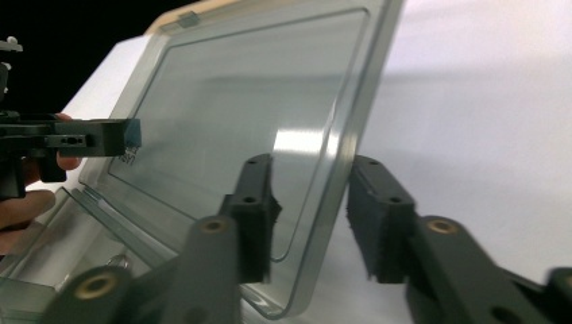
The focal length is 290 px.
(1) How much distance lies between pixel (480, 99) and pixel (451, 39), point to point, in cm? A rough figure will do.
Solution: About 4cm.
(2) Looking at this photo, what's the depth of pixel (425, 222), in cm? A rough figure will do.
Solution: About 7cm.
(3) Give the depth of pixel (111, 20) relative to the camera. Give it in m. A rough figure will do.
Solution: About 0.84m.
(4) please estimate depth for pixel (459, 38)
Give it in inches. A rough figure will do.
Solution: About 6in.
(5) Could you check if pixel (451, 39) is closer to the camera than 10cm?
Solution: No.
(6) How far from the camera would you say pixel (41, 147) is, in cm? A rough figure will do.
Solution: About 21cm.
